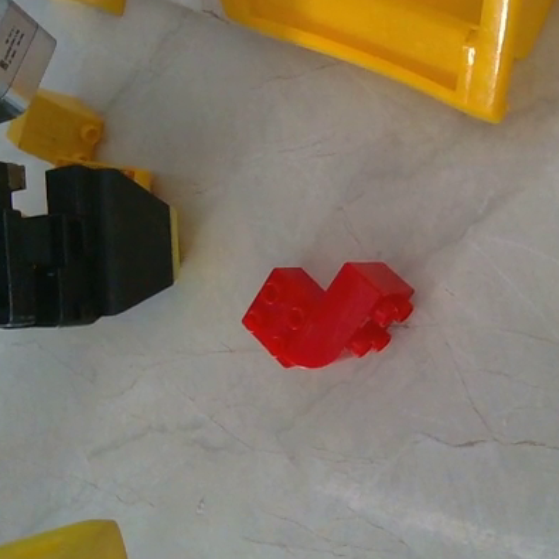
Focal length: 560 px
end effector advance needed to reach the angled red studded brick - 0.129 meters
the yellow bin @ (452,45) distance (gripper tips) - 0.147 meters
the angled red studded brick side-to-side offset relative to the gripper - 0.017 meters to the left
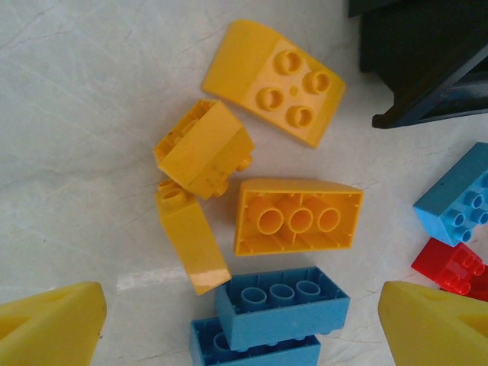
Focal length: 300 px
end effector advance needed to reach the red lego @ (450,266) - 0.082 meters
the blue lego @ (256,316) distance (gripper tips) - 0.050 meters
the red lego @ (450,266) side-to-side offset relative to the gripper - 0.137 meters to the right
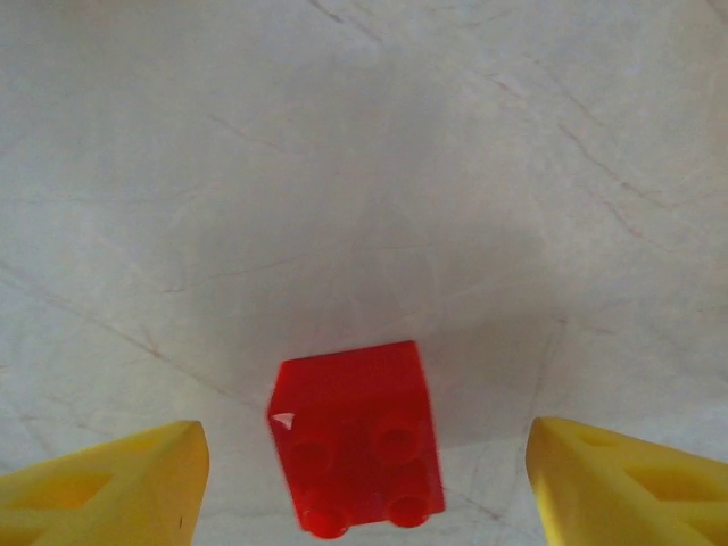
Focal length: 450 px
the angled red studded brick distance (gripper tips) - 0.013 meters
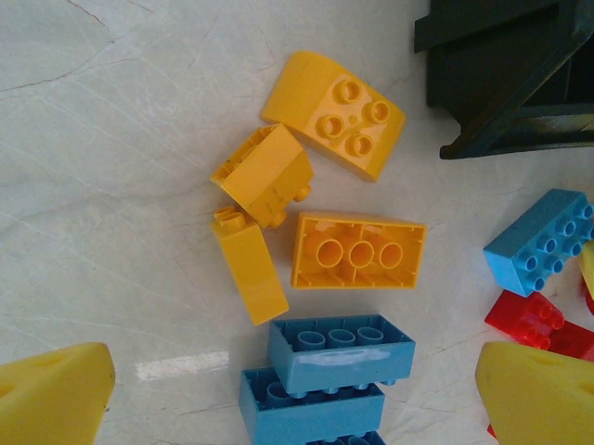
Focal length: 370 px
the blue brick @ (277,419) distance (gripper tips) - 0.079 meters
